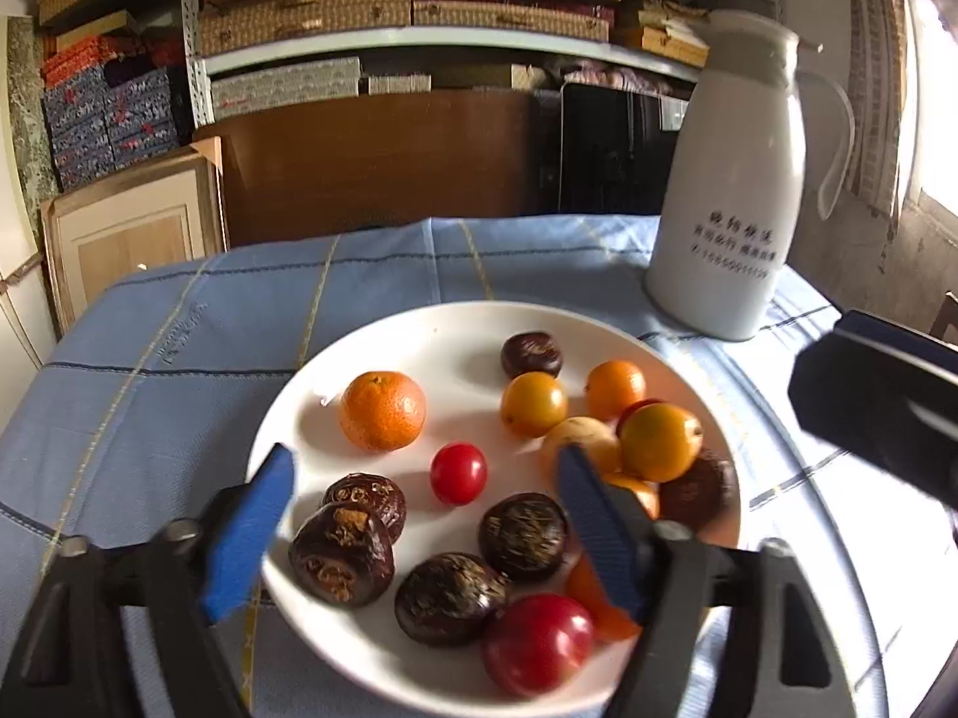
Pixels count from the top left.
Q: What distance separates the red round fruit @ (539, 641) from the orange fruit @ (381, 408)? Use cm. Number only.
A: 13.2
